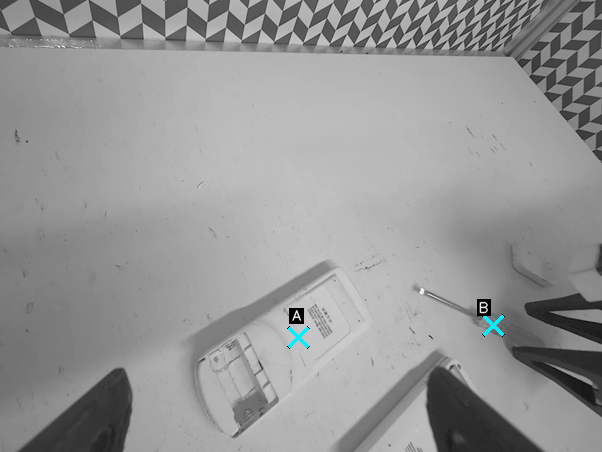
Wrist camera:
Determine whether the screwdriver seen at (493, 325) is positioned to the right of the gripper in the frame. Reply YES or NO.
YES

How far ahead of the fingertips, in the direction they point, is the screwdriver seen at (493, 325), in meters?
0.162 m

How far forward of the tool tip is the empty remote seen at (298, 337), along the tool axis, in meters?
0.102 m

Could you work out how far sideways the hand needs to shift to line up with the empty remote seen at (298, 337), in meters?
right: 0.023 m

